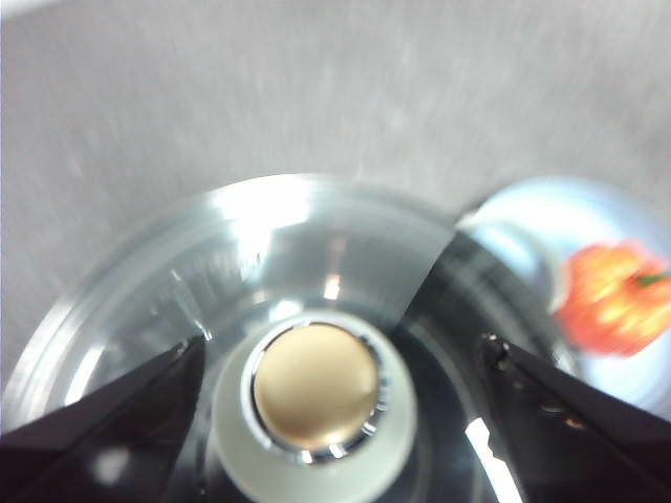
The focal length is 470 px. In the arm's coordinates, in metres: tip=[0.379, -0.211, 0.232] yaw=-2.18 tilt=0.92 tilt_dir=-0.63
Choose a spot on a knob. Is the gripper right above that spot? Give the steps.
Knob: at (315, 387)
Going straight down, the gripper lands at: (341, 374)
Offset right in the image: about -0.008 m
Offset up in the image: about -0.004 m
Image right, in the arm's axes = (cos(yaw), sin(yaw)) = (cos(-2.18), sin(-2.18)) = (-0.572, -0.820)
Image up, in the arm's axes = (-sin(yaw), cos(yaw)) = (0.820, -0.572)
Move = offset right * image right + offset up * image up = -0.008 * (-0.572, -0.820) + (-0.004) * (0.820, -0.572) = (0.001, 0.009) m
Target = tip + move = (0.379, -0.211) + (0.001, 0.009) = (0.380, -0.202) m
Distance to move = sqrt(0.001^2 + 0.009^2) = 0.009 m
Lined up (within 0.02 m)? 0.009 < 0.02, so yes
